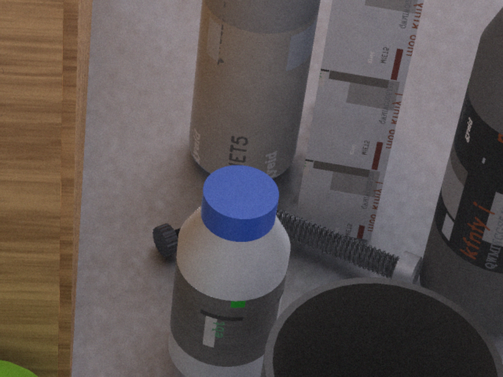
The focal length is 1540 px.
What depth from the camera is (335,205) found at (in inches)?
28.11

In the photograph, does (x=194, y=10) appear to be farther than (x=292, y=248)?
Yes

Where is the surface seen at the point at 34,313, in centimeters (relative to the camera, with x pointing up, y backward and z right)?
(-4.7, -57.5, -8.1)

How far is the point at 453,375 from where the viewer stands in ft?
1.955

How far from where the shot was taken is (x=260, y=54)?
0.684m

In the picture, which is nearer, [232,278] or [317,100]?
[232,278]

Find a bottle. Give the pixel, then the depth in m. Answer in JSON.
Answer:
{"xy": [229, 276], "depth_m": 0.609}

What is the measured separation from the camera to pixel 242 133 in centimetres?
71.8

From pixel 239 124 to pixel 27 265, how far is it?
185mm

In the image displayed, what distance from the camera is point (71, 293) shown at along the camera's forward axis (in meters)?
0.579

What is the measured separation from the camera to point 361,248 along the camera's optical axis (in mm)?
705

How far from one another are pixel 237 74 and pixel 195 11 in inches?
5.99

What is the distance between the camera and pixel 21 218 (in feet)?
1.767

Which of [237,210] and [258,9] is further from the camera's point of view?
[258,9]

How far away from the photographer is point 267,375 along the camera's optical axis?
54.7 cm

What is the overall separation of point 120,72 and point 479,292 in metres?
0.231

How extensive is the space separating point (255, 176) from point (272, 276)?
41 millimetres

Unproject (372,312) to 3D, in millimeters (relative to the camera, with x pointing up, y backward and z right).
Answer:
(-48, -596, 47)
